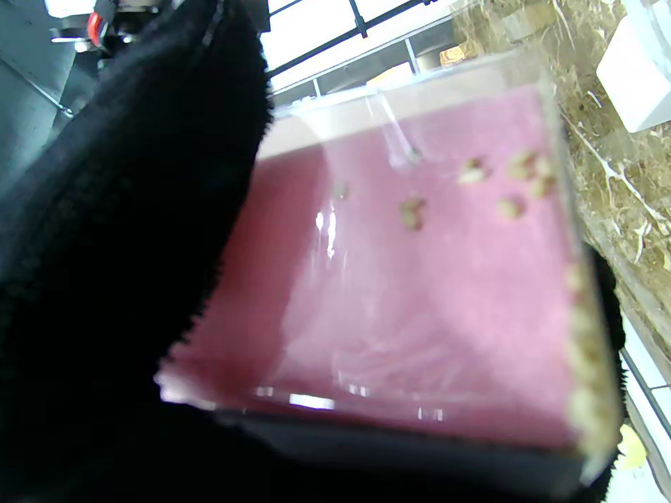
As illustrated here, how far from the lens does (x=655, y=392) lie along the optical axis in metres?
0.436

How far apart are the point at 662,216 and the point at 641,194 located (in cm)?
2.6

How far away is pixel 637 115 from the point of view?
27.1 cm

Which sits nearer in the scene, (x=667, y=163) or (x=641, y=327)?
(x=667, y=163)

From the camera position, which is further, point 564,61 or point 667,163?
point 564,61

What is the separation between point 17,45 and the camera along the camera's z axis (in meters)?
2.026

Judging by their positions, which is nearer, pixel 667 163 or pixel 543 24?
pixel 667 163

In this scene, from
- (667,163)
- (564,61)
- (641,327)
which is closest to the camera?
(667,163)

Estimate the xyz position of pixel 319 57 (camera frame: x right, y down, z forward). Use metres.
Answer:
(-0.045, -0.521, 1.033)

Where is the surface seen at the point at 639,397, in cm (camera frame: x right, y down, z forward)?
(34.3, 16.6, 43.8)

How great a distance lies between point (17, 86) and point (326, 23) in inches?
77.31

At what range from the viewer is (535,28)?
1.343ft

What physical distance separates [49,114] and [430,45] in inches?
84.57

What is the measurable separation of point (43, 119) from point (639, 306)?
2.638 meters

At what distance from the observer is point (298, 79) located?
3.431 feet

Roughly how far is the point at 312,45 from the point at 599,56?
876 mm

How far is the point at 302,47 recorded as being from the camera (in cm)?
105.2

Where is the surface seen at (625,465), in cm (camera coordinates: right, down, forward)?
(30.2, 22.4, 40.1)

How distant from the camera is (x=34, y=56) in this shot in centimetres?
206.7

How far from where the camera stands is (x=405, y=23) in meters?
0.963

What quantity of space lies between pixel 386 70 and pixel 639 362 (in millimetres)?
837

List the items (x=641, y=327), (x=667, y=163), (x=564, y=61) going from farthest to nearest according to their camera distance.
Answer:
(x=641, y=327) → (x=564, y=61) → (x=667, y=163)

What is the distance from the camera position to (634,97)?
0.878 ft
